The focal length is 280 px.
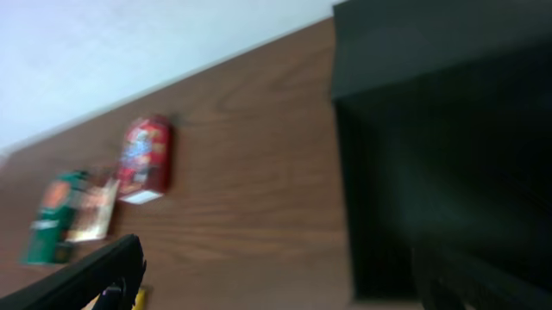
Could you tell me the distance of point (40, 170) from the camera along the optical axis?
26.06 inches

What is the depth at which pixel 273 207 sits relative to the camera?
0.339m

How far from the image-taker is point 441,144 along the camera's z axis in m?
0.278

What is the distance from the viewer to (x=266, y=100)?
16.42 inches

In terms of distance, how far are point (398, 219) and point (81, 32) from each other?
0.598m

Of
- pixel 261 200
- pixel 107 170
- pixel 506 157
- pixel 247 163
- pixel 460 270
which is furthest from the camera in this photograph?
pixel 107 170

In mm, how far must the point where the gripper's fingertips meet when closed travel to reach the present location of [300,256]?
220

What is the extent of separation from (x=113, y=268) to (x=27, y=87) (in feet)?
2.535

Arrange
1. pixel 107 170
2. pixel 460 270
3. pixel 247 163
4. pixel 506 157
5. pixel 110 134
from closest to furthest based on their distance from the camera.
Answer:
pixel 460 270 < pixel 506 157 < pixel 247 163 < pixel 107 170 < pixel 110 134

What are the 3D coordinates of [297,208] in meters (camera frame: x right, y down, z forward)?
(0.028, 0.064, 0.324)

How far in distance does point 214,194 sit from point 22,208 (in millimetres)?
541

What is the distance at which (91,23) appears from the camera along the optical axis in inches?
19.22

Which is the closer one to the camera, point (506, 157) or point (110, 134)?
point (506, 157)

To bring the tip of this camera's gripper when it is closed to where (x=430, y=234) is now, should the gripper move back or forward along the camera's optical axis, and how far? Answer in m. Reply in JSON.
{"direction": "forward", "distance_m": 0.157}

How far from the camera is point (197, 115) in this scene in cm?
47.4

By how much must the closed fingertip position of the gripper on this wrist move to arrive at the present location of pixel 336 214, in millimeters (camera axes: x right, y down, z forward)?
(68, 31, 205)

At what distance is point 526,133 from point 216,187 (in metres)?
0.344

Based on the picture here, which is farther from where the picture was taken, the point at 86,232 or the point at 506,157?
the point at 86,232

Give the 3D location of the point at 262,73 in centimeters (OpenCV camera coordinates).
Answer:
(-1.7, -12.7, 44.4)

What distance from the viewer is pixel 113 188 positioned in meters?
0.472

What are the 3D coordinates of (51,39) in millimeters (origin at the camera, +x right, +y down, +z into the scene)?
(-415, -214, 517)

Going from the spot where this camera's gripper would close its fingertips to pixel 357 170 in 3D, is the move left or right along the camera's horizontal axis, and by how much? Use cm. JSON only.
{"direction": "right", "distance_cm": 8.5}

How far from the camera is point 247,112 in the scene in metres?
0.425

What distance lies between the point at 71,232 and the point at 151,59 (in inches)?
13.51

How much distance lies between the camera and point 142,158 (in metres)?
0.432

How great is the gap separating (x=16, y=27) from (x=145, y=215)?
0.420 meters

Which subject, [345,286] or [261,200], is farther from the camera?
[261,200]
